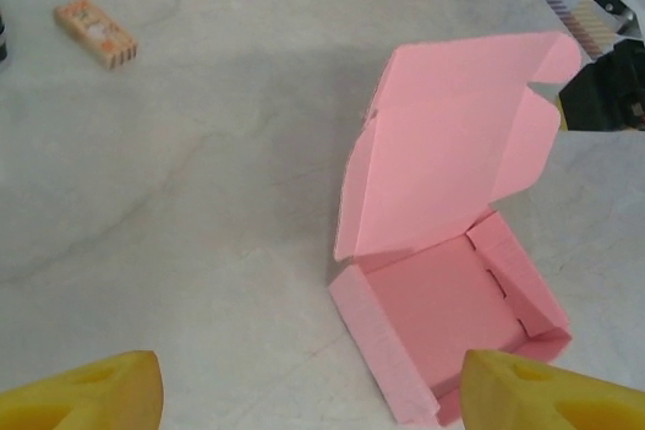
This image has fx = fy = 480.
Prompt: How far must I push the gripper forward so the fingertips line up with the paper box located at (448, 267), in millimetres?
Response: Approximately 256 mm.

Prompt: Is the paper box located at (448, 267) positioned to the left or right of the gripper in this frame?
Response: Right, as far as I can tell.

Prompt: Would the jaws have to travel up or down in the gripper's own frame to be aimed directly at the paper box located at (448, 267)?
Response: The gripper should go down.

